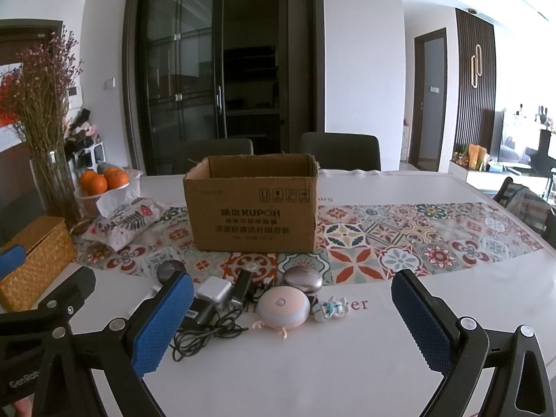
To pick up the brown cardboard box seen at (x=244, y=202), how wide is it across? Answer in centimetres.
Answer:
22.6
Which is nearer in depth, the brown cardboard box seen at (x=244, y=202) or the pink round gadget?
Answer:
pink round gadget
